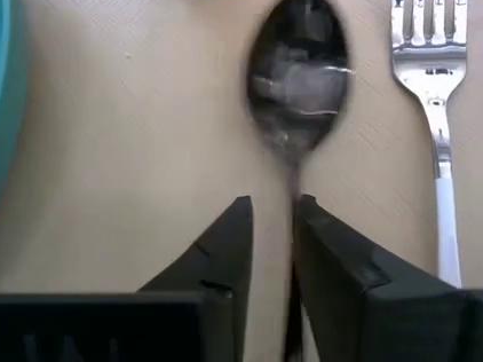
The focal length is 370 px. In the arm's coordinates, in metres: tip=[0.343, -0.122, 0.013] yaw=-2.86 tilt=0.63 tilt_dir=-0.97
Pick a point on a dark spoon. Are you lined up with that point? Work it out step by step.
Dark spoon: at (300, 64)
Going straight down, the gripper lands at: (289, 224)
Error right in the picture ≈ 0.007 m
Error up in the picture ≈ 0.052 m
Picture right, in the arm's axes = (cos(yaw), sin(yaw)) = (cos(-2.86), sin(-2.86)) = (-0.961, -0.278)
Picture up, in the arm's axes = (-sin(yaw), cos(yaw)) = (0.278, -0.961)
Move = error right × picture right + error up × picture up = 0.007 × (-0.961, -0.278) + 0.052 × (0.278, -0.961) = (0.008, -0.052) m
Target = tip + move = (0.343, -0.122) + (0.008, -0.052) = (0.351, -0.174) m
Length of the move = √(0.008² + (-0.052)²) = 0.053 m
Lined up (within 0.02 m)? 0.053 ≥ 0.02, so no
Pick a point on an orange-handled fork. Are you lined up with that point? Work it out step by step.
Orange-handled fork: at (432, 77)
Going straight down, the gripper lands at: (289, 224)
Error right in the picture ≈ 0.051 m
Error up in the picture ≈ 0.050 m
Picture right, in the arm's axes = (cos(yaw), sin(yaw)) = (cos(-2.86), sin(-2.86)) = (-0.961, -0.278)
Picture up, in the arm's axes = (-sin(yaw), cos(yaw)) = (0.278, -0.961)
Move = error right × picture right + error up × picture up = 0.051 × (-0.961, -0.278) + 0.050 × (0.278, -0.961) = (-0.035, -0.062) m
Target = tip + move = (0.343, -0.122) + (-0.035, -0.062) = (0.308, -0.184) m
Length of the move = √((-0.035)² + (-0.062)²) = 0.071 m
Lined up (within 0.02 m)? 0.071 ≥ 0.02, so no
